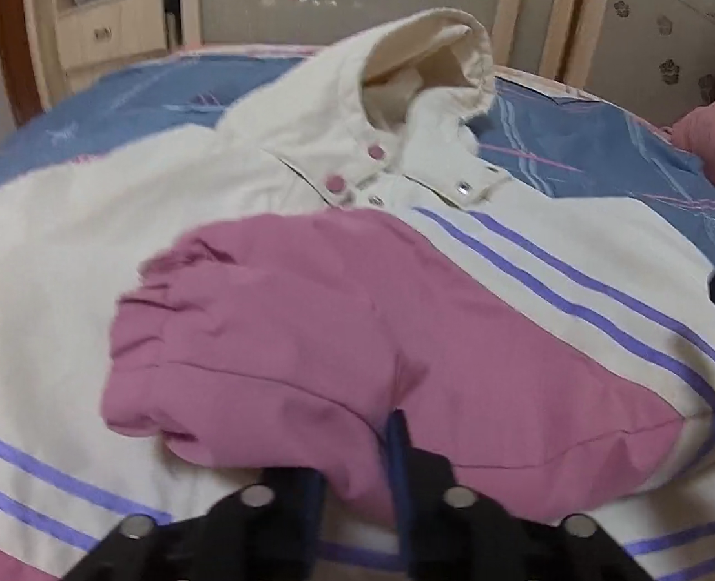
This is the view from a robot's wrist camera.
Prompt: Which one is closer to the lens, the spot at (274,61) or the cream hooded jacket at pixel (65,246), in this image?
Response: the cream hooded jacket at pixel (65,246)

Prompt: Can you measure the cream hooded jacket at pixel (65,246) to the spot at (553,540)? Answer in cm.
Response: 29.2 cm

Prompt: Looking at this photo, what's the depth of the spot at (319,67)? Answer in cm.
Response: 31.2 cm

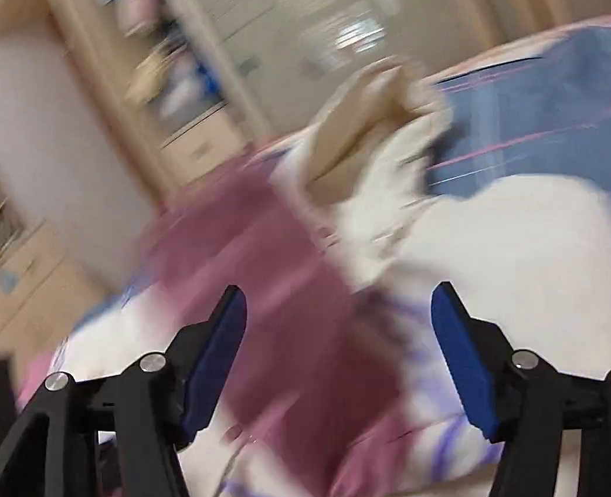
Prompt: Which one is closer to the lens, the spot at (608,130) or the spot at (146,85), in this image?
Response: the spot at (608,130)

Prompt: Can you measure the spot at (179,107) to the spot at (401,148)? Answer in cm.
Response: 119.1 cm

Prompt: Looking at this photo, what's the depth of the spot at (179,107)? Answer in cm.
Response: 134.3 cm

